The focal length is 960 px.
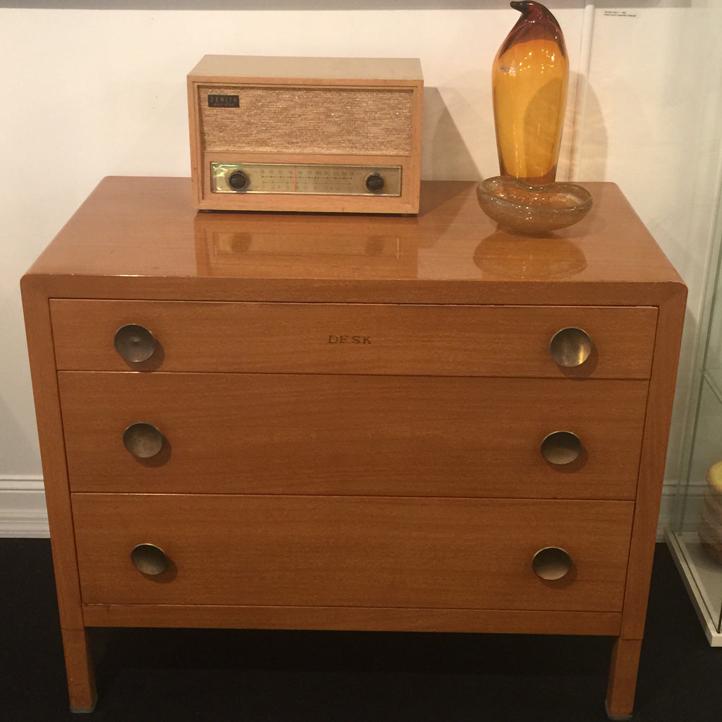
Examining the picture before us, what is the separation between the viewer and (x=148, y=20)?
1672mm

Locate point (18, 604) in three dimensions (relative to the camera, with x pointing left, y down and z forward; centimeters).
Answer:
(66, 47, 187)

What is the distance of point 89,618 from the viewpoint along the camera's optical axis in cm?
156

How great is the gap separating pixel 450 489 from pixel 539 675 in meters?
0.49

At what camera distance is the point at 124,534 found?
1.50 metres

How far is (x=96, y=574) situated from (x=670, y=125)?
1263mm

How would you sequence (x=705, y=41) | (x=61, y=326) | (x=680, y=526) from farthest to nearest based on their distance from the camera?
1. (x=680, y=526)
2. (x=705, y=41)
3. (x=61, y=326)

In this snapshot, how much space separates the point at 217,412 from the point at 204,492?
14 cm

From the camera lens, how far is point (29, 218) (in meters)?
1.82

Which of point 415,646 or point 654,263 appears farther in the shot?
point 415,646

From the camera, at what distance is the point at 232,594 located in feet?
5.06

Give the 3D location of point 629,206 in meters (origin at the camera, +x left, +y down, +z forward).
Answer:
(-0.45, -0.26, 1.60)

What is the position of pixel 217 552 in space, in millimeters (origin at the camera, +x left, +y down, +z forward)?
(226, 301, 1511)

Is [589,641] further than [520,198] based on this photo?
Yes

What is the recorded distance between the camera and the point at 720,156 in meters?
1.76

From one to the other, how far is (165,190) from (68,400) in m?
0.45

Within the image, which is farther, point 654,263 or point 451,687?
point 451,687

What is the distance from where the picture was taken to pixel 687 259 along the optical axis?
6.09ft

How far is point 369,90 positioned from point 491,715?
1048 millimetres

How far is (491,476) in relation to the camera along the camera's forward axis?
1.45 meters

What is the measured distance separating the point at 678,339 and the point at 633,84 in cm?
59

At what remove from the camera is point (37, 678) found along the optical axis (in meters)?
1.70

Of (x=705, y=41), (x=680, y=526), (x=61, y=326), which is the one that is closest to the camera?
(x=61, y=326)
